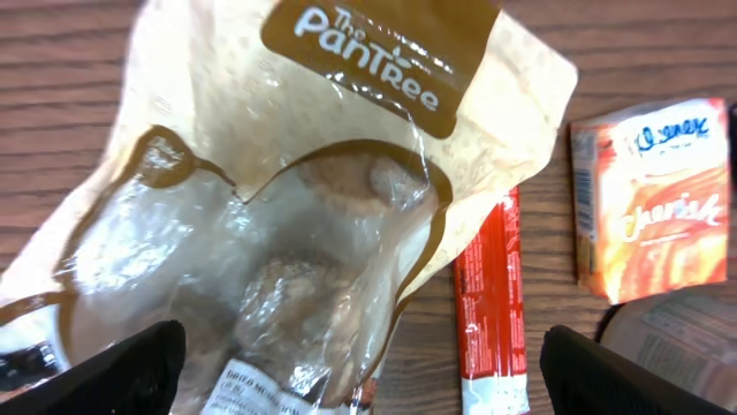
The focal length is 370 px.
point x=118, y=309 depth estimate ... 0.13 m.
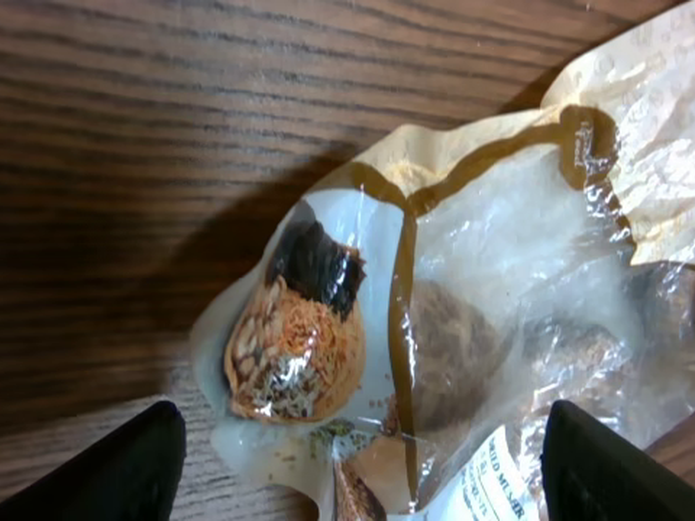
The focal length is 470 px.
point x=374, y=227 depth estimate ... 0.09 m.
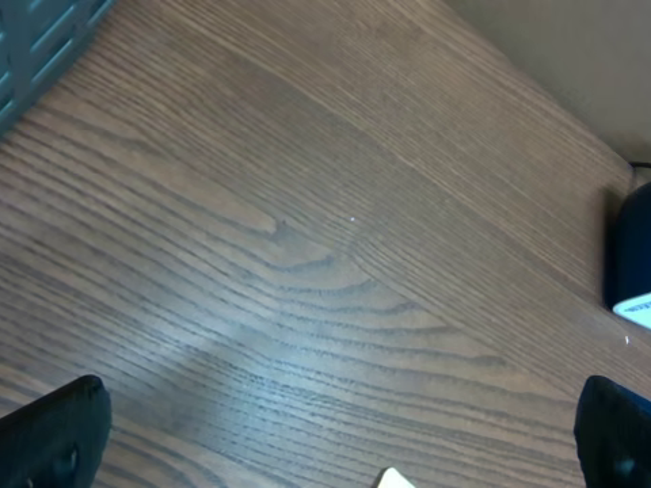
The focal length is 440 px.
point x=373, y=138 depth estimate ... 0.30 m.
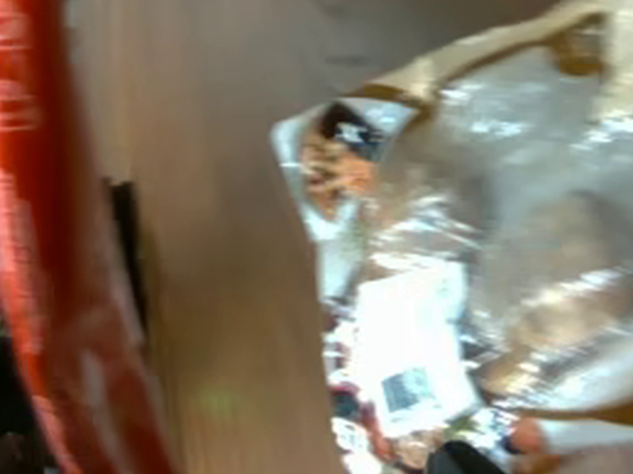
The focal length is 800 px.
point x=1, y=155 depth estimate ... 0.08 m.
